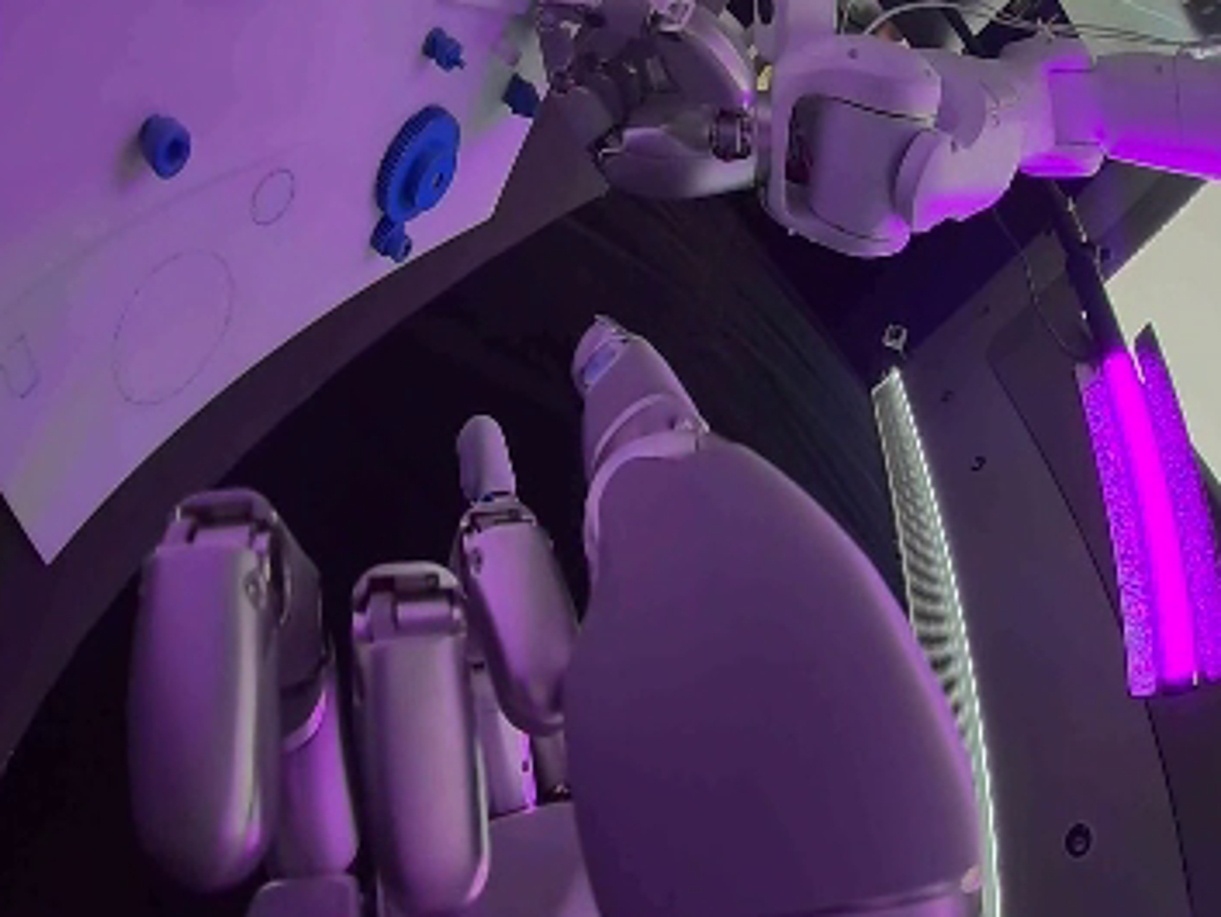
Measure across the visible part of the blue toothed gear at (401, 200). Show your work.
Actual size ≈ 7.8 cm
Edges: (377, 250), (446, 110)
Apparent size = √((446 - 377)² + (250 - 110)²) = 156 px
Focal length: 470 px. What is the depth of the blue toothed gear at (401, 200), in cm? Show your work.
Depth = focal length × actual size / apparent size = 470 × 7.8 / 156 = 23.5 cm
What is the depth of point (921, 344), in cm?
228.1
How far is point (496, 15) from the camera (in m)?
0.196
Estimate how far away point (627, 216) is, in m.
1.583
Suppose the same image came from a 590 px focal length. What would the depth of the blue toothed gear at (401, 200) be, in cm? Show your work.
Depth = focal length × actual size / apparent size = 590 × 7.8 / 156 = 29.5 cm
